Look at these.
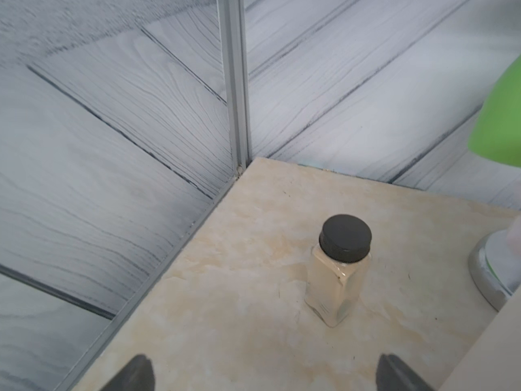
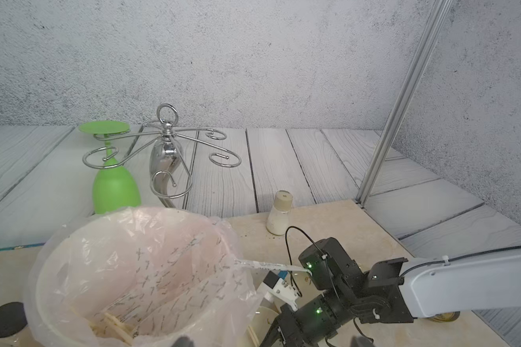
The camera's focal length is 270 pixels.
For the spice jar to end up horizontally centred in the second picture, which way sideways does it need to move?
Right.
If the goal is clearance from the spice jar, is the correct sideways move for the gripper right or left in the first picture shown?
Left.
